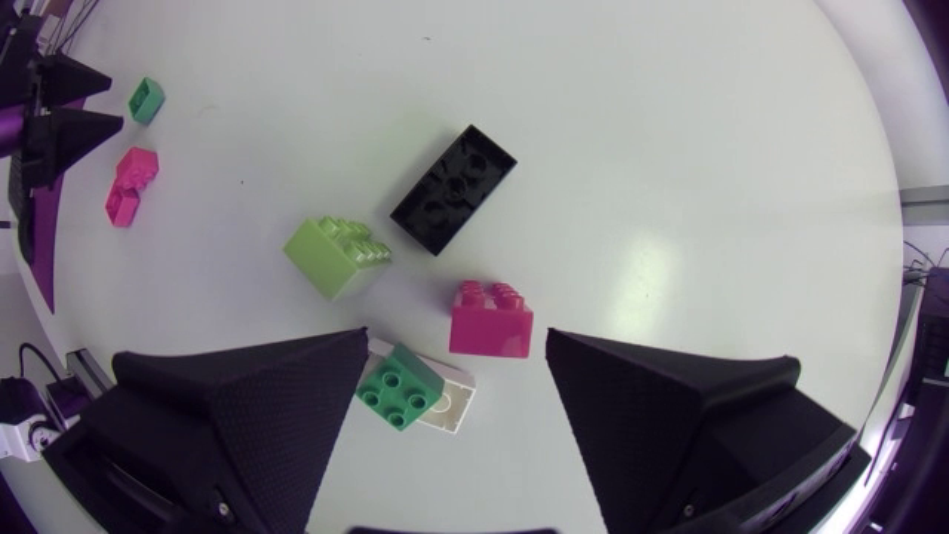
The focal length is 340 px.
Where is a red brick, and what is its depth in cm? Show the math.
Position in the image: (493, 319)
Endpoints: (451, 316), (530, 321)
Apparent size = √((530 - 451)² + (321 - 316)²) = 79 px
Actual size ≈ 3.0 cm
Depth = focal length · actual size / apparent size = 340 · 3.0 / 79 = 12.9 cm
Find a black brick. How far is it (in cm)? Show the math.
Position in the image: (455, 186)
Endpoints: (413, 236), (493, 142)
Apparent size = √((493 - 413)² + (236 - 142)²) = 123 px
Actual size ≈ 6.2 cm
Depth = focal length · actual size / apparent size = 340 · 6.2 / 123 = 17.1 cm
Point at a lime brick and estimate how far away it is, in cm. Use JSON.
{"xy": [338, 255], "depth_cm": 12.7}
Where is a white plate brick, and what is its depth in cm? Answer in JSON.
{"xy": [450, 411], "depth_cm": 17.0}
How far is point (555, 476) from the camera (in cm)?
18.9
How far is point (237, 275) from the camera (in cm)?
19.1
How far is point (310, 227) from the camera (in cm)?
12.6
